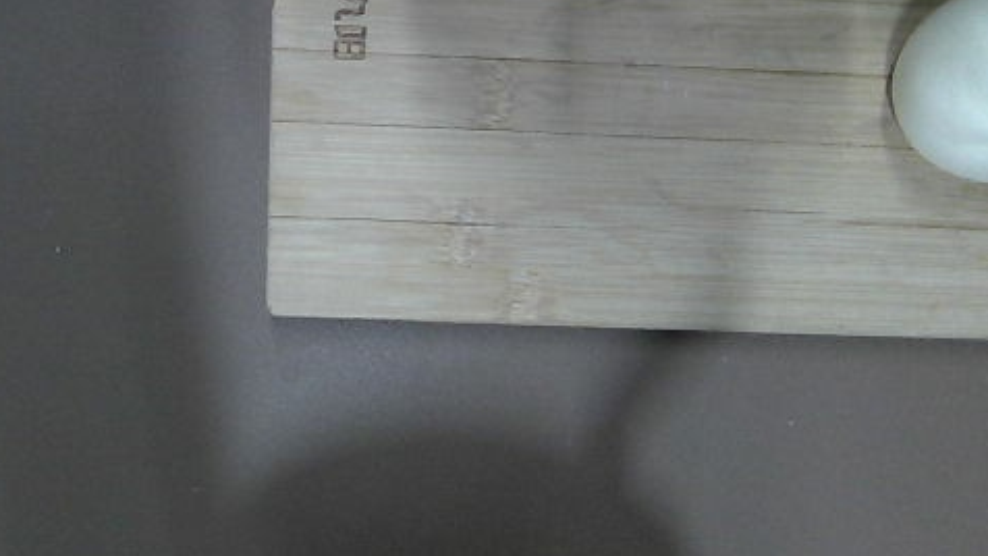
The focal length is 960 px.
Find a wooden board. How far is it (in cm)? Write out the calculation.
Pixel: (538, 158)
Endpoints: (276, 0), (917, 17)
Span in pixels = √((917 - 276)² + (17 - 0)²) = 641 px
Physical span ≈ 20.0 cm
Distance from the camera = focal length · physical span / span in pixels = 960 · 20.0 / 641 = 30.0 cm
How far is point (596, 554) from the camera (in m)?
0.345
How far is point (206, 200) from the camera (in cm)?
31.6
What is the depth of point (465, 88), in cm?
30.0
